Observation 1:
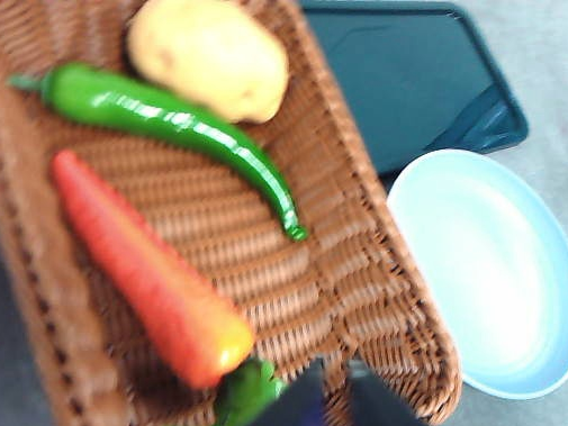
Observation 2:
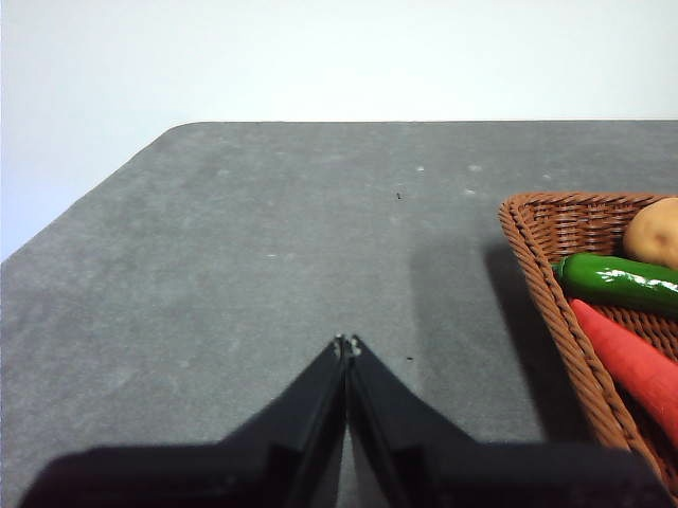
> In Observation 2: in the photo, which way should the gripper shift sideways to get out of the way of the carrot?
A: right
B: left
B
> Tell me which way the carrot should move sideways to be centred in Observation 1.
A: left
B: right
B
